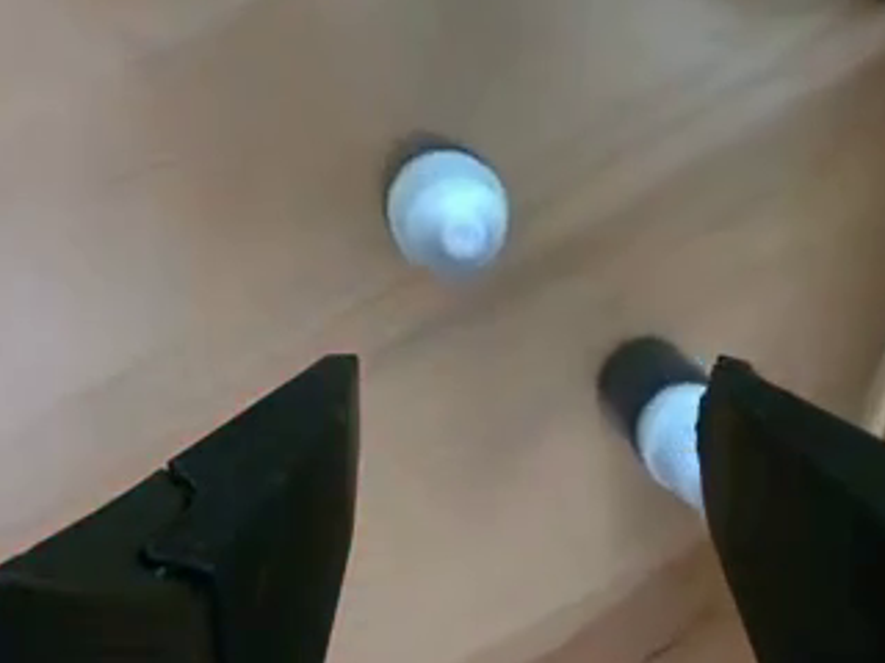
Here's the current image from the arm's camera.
What lateral correction lines the TCP up with the small bottle at 446,203? Left by 1.2cm
The small bottle at 446,203 relative to the end effector axis, up/down, as seen from the wrist camera? Up by 2.0cm
Along the approach direction, how far is the small bottle at 446,203 past the fingertips? 1.9cm
